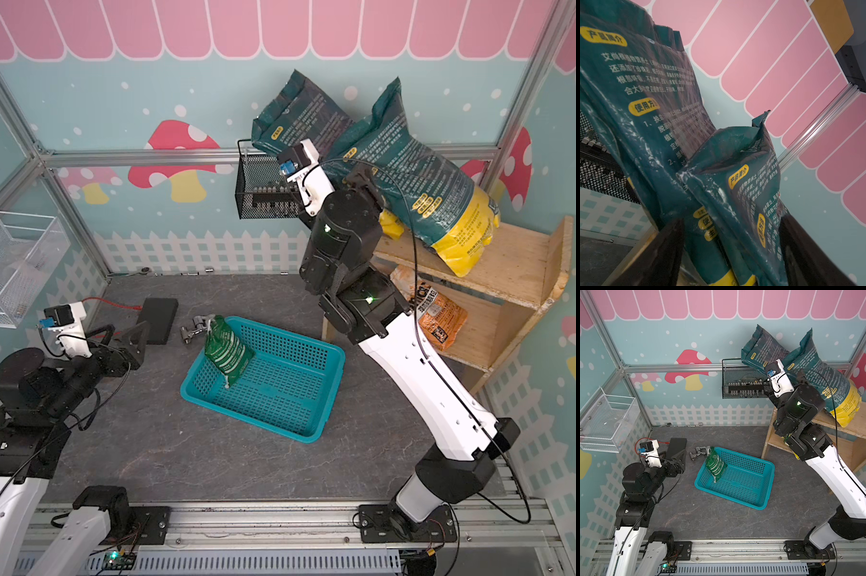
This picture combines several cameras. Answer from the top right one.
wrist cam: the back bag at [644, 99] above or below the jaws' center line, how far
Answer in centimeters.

Up by 6 cm.

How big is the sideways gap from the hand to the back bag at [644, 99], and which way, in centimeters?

Left by 7 cm.

